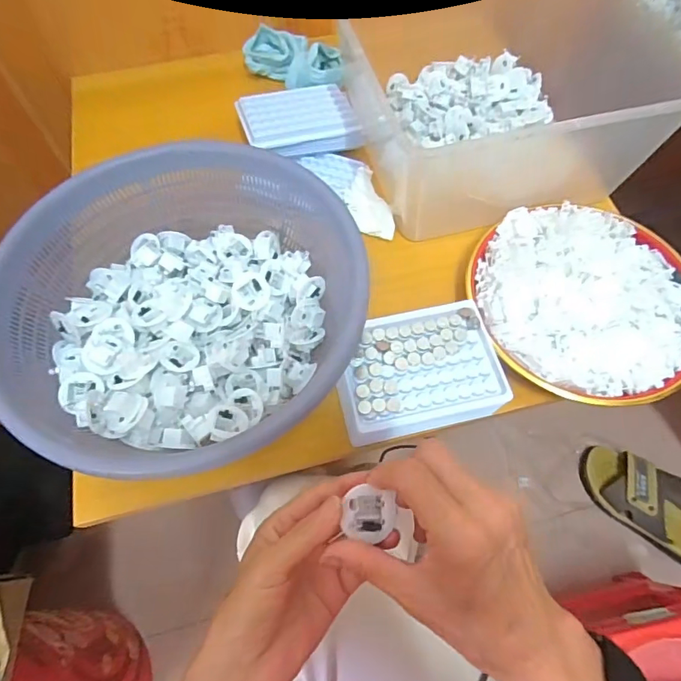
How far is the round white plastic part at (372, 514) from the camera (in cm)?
27.6
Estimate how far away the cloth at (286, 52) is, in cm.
62.2
